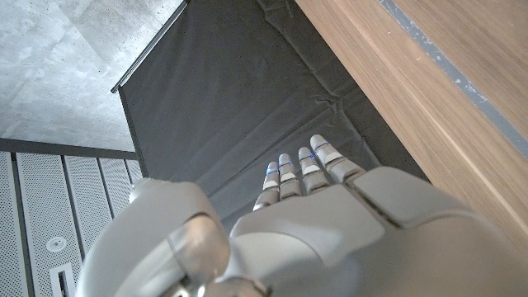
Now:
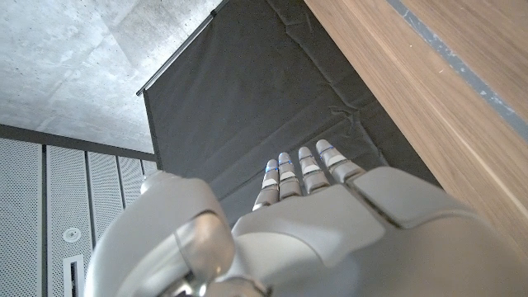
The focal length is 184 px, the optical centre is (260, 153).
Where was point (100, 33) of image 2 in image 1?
[60, 26]
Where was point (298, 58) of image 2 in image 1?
[279, 47]
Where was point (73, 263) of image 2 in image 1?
[60, 273]
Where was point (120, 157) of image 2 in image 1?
[101, 159]
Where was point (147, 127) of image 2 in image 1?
[126, 126]
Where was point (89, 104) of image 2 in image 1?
[59, 105]
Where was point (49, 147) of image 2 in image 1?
[19, 154]
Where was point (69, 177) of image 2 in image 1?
[46, 184]
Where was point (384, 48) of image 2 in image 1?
[363, 34]
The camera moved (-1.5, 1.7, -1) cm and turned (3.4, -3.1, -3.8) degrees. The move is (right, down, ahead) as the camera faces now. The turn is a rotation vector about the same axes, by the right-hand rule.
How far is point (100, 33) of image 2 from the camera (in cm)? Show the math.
Same point in image 1: (60, 26)
Lens distortion: small, but non-square pixels can throw off triangulation
Estimated depth ~ 83.0 cm
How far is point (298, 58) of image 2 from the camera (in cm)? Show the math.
Same point in image 1: (279, 47)
Lens distortion: small, but non-square pixels can throw off triangulation
Estimated depth ~ 65.2 cm
